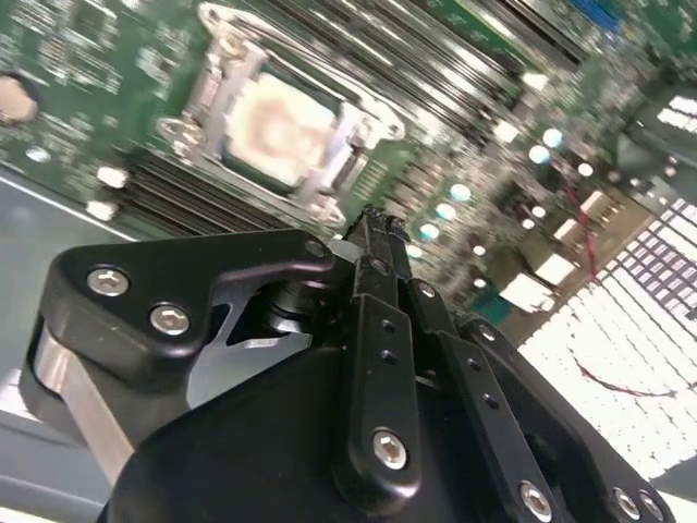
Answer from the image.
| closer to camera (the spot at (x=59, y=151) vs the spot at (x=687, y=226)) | The spot at (x=687, y=226). |
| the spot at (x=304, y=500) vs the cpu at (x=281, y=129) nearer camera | The spot at (x=304, y=500). |
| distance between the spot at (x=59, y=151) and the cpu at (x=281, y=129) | 12 centimeters. |
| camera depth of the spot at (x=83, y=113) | 20 centimeters. |
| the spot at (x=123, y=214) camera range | 23 centimeters. |
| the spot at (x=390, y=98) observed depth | 20 centimeters. |
